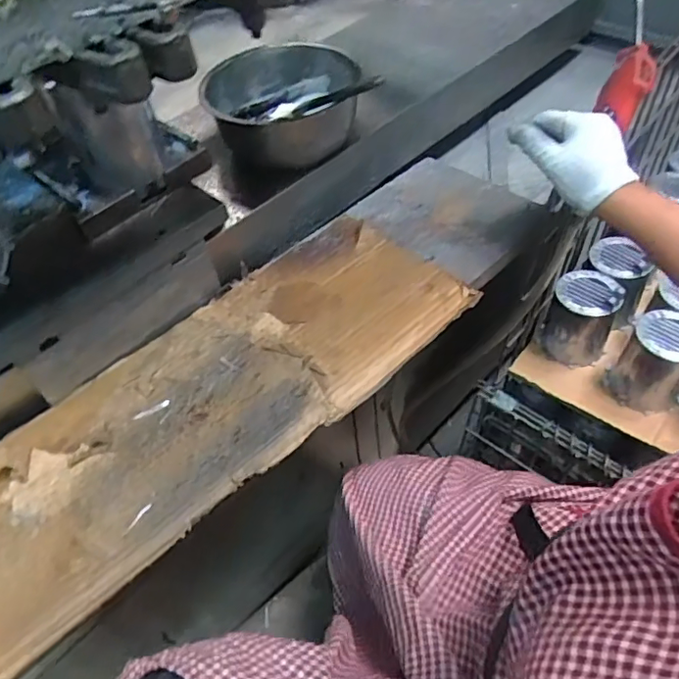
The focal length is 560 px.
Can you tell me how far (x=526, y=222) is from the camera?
2.069ft

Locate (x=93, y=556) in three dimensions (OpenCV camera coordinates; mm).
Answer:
(-195, 172, 442)

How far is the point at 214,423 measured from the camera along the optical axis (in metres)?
0.51

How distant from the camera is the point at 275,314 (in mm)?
588

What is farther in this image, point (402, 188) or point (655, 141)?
point (655, 141)

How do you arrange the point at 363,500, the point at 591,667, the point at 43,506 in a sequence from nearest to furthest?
the point at 591,667, the point at 43,506, the point at 363,500

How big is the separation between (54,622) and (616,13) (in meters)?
1.10

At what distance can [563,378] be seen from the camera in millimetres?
790

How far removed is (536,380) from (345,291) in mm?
356

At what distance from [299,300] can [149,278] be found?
152 mm

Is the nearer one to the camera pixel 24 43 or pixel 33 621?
pixel 24 43

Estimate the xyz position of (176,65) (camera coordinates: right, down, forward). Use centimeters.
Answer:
(-10.7, -18.1, 37.1)

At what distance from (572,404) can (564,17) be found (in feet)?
1.92

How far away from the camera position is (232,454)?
485mm

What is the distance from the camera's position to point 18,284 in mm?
502

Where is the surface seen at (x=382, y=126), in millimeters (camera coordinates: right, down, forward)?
(54, -268, 706)

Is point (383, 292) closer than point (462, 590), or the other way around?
point (462, 590)

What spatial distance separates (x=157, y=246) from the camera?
55.2 centimetres

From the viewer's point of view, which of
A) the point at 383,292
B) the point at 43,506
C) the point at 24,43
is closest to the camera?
the point at 24,43

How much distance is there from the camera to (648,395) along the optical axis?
719 millimetres

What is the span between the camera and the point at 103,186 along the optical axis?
1.883 feet

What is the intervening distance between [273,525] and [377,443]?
25.3 cm

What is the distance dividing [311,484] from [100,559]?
1.867 ft
